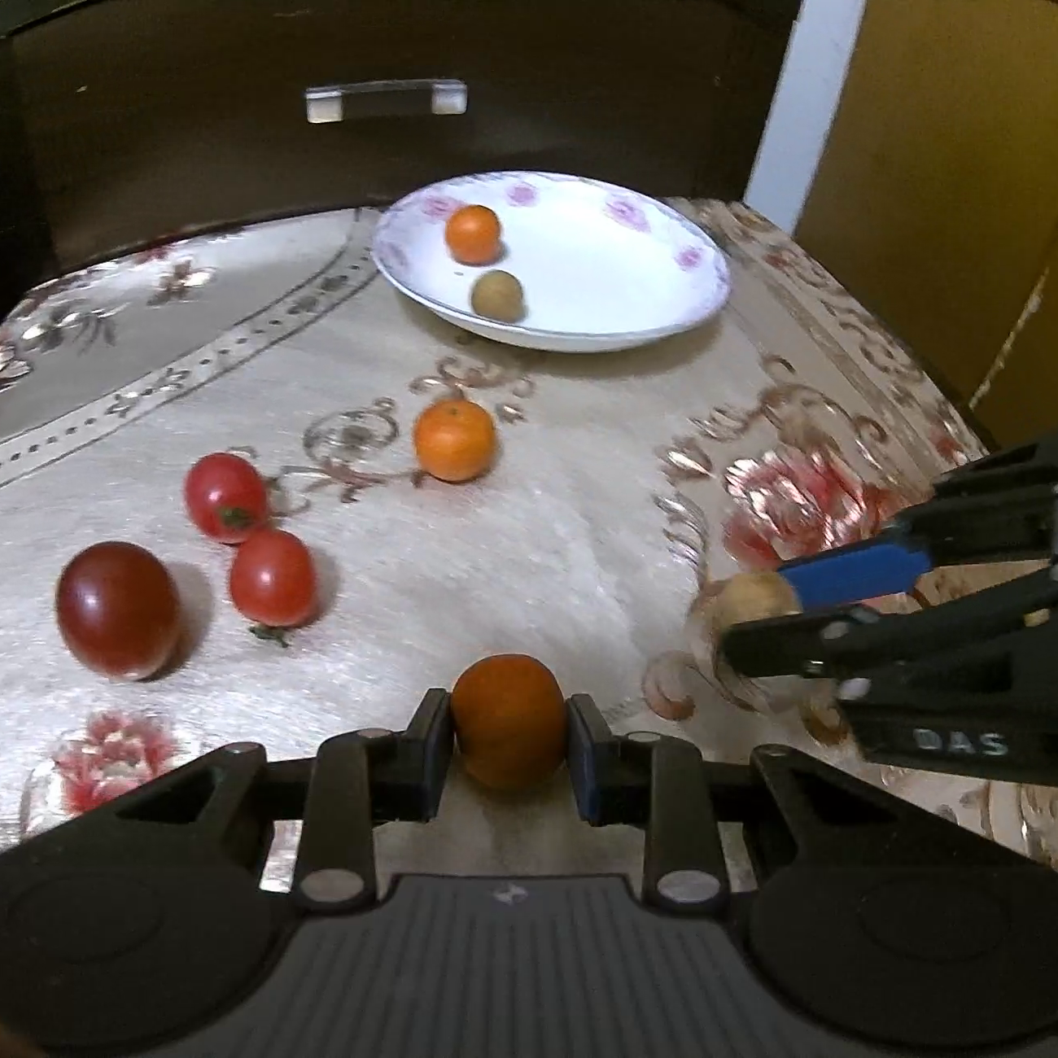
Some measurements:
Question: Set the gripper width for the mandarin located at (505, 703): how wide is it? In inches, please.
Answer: My estimate is 1.0 inches.

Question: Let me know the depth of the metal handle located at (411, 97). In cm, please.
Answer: Its depth is about 26.0 centimeters.

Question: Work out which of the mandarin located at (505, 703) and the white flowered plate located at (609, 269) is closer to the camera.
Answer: The mandarin.

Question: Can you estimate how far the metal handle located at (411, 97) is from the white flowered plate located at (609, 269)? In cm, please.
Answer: Roughly 15.3 centimeters.

